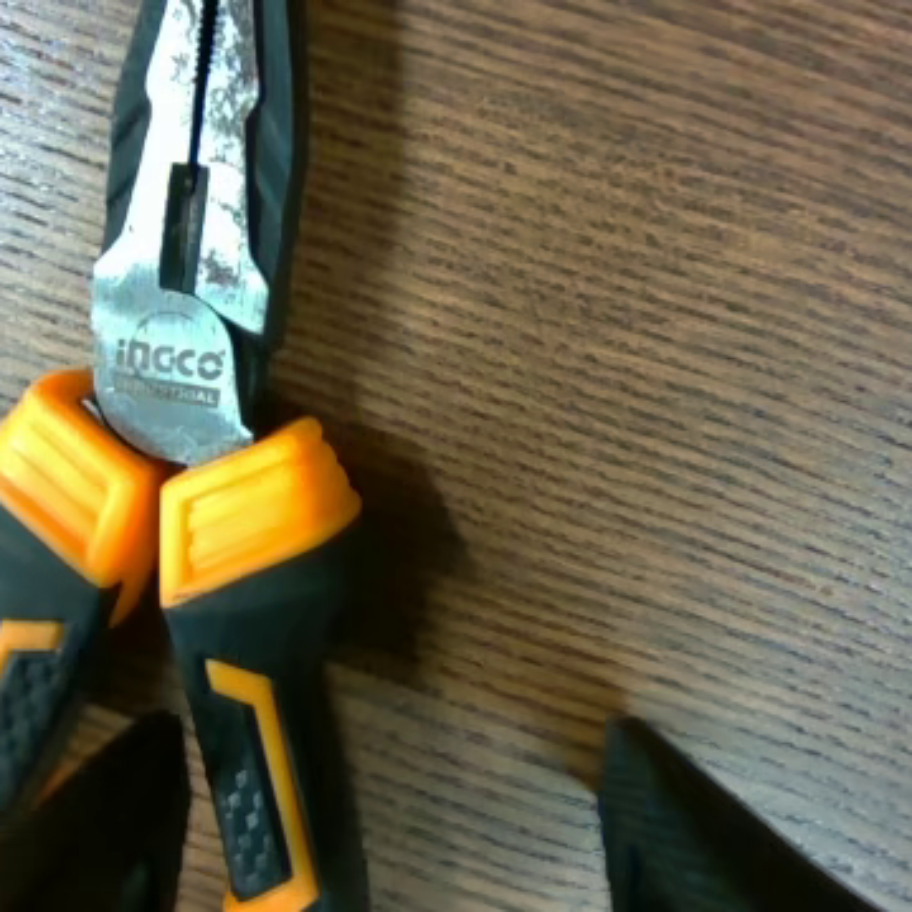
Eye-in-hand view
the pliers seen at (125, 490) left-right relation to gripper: left
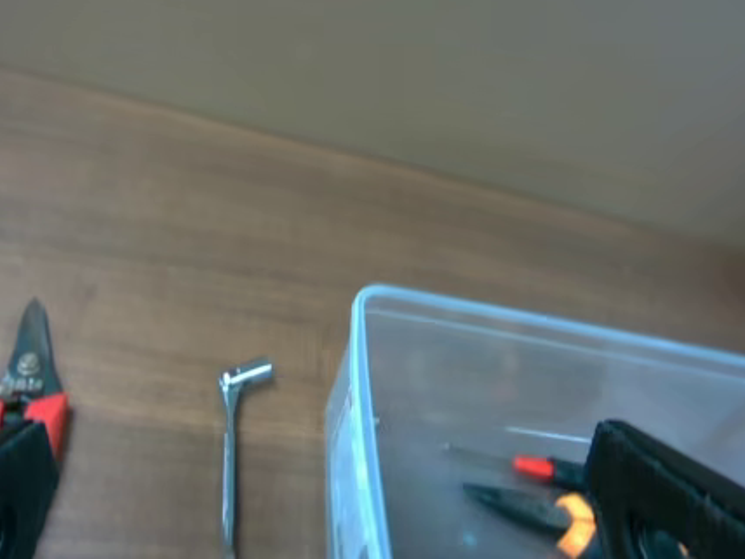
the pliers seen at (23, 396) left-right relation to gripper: left
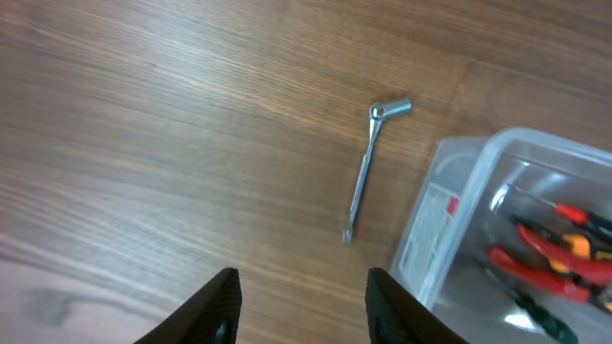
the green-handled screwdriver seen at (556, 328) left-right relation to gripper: right
